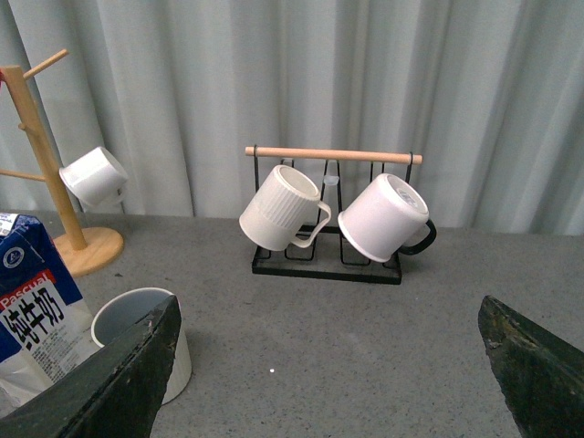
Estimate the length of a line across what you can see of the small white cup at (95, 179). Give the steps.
Real size ≈ 8.8 cm
Endpoints: (82, 156), (110, 204)
Size in pixels = √((110 − 82)² + (204 − 156)²) = 56 px
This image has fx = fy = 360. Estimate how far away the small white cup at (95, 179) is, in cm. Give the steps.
Distance from the camera = focal length × real size / size in pixels = 360 × 8.8 / 56 = 56.6 cm
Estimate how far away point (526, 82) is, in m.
0.577
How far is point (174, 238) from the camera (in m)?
0.647
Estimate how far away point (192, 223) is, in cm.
69.4
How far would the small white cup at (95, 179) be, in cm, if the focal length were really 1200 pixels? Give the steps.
Distance from the camera = focal length × real size / size in pixels = 1200 × 8.8 / 56 = 188.6 cm
